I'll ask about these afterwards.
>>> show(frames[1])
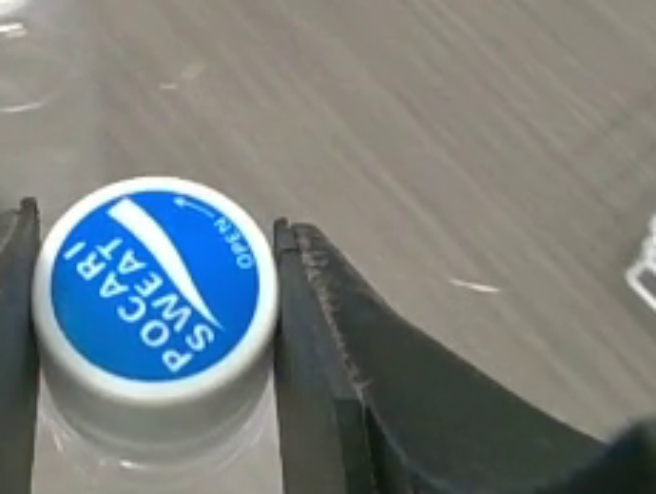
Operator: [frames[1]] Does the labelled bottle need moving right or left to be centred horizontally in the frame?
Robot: right
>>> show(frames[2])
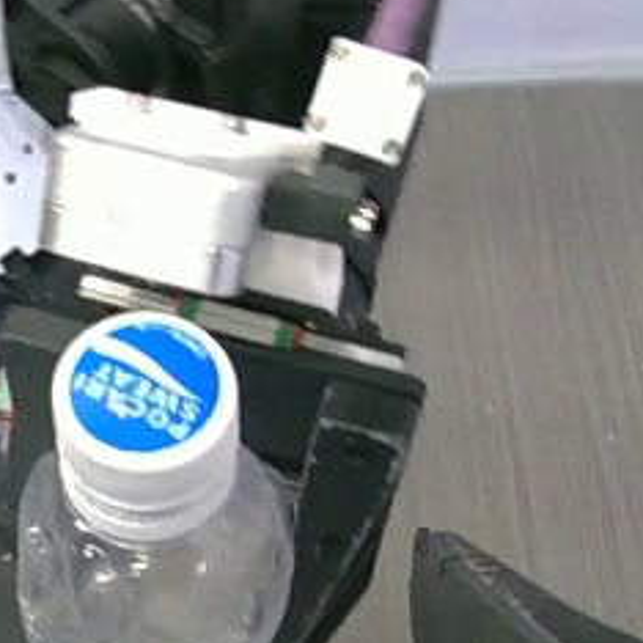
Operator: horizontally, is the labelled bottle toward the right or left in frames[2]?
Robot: left
